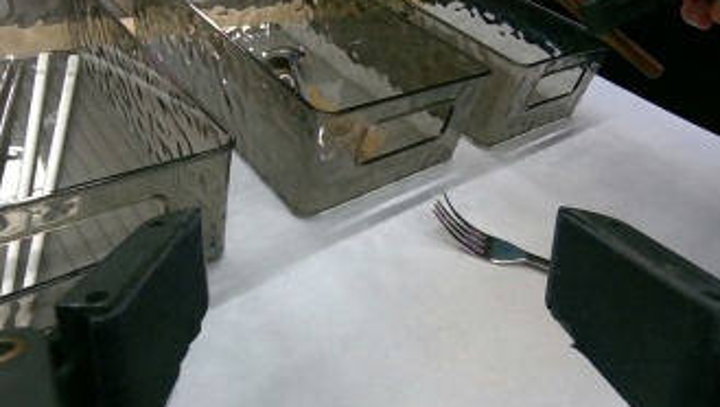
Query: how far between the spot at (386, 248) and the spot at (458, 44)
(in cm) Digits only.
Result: 19
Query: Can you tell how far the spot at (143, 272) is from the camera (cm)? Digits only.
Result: 7
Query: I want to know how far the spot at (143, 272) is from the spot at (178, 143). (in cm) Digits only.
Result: 21
